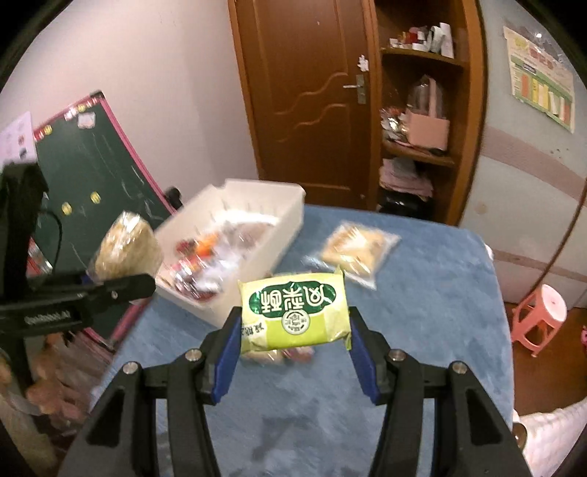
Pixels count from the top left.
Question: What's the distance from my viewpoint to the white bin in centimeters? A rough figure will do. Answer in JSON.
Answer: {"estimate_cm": 35}

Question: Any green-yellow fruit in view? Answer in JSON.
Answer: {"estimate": false}

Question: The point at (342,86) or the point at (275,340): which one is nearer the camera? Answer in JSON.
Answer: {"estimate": "point at (275,340)"}

